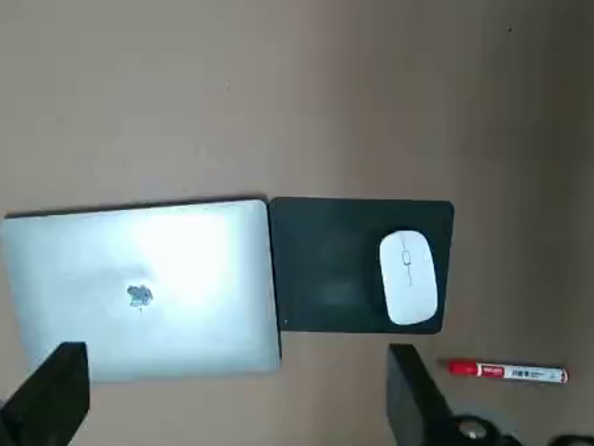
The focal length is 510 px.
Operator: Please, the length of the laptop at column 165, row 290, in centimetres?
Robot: 30.6 centimetres
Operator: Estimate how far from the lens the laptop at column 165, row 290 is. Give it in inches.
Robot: 23.2 inches
